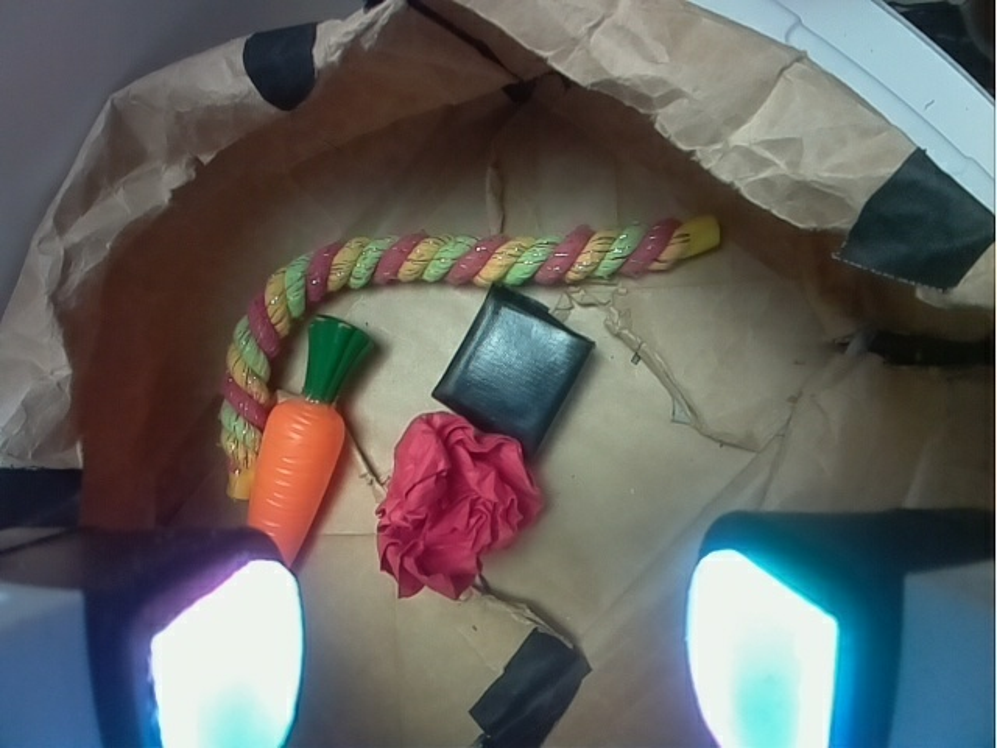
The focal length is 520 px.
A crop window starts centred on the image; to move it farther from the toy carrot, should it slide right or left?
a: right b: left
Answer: a
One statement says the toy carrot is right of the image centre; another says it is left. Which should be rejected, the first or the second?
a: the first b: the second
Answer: a
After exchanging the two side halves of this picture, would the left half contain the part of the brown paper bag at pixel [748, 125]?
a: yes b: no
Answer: a
